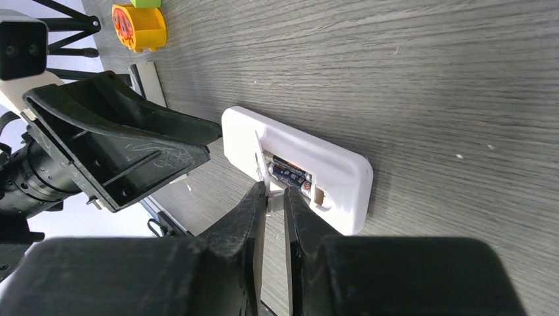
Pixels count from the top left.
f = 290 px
Which one is more distant from the lens: point (418, 33) or point (85, 139)?
[A] point (85, 139)
[B] point (418, 33)
-> [A]
Depth estimate for point (10, 186), please.
[A] 116.4 cm
[B] 23.4 cm
[C] 68.2 cm
[D] 39.9 cm
-> [B]
Camera-to-point (372, 187) range?
[A] 15.6 cm
[B] 8.5 cm
[C] 28.5 cm
-> [A]
For the log: distance between point (372, 187) and point (418, 33)?
[A] 7.9 cm
[B] 3.9 cm
-> [A]
